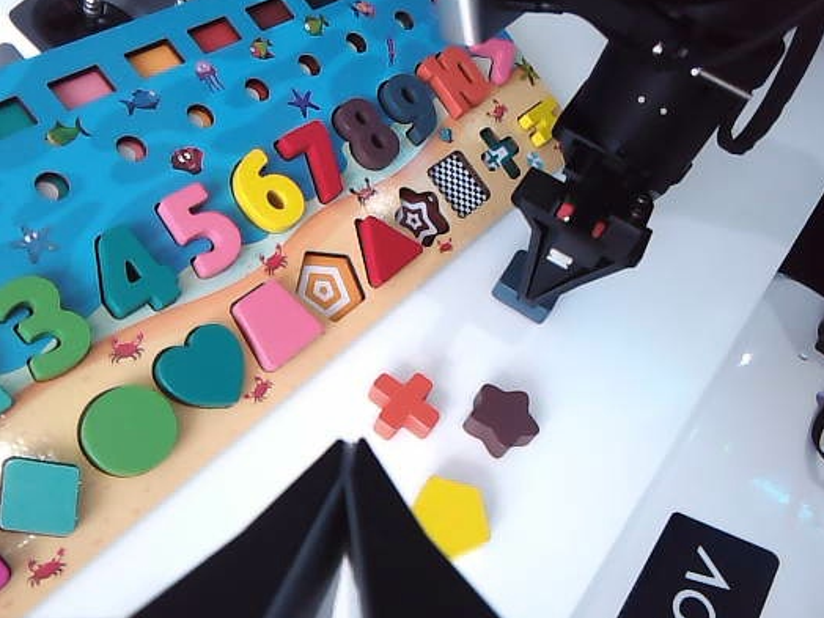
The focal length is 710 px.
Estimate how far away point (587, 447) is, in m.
0.398
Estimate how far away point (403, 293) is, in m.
0.390
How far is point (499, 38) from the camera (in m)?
0.455
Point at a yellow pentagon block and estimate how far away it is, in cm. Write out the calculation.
Location: (452, 516)
Edges: (430, 476), (477, 547)
Apparent size = sqrt((477 - 430)**2 + (547 - 476)**2) = 85 px
Actual size ~ 4.0 cm
Distance = focal length * actual size / apparent size = 710 * 4.0 / 85 = 33.4 cm
